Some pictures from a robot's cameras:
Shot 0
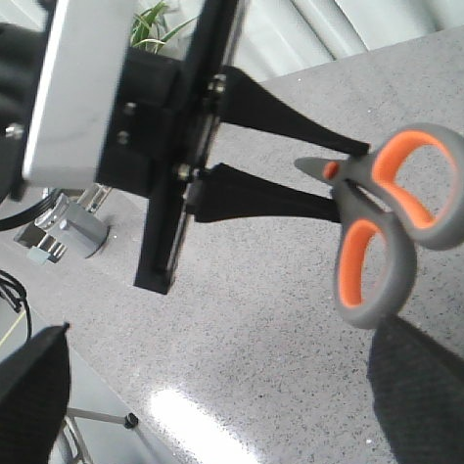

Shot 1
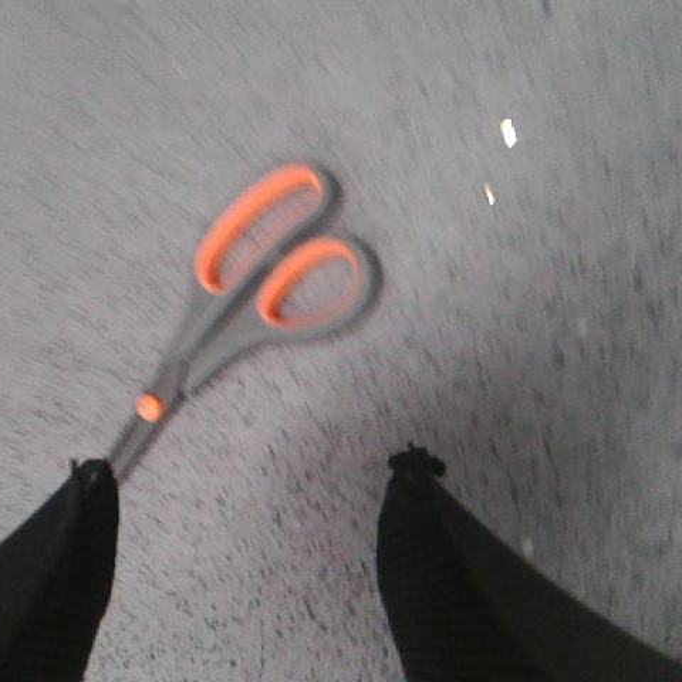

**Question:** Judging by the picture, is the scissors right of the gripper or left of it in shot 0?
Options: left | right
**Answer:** right

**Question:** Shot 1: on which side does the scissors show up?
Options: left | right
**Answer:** left

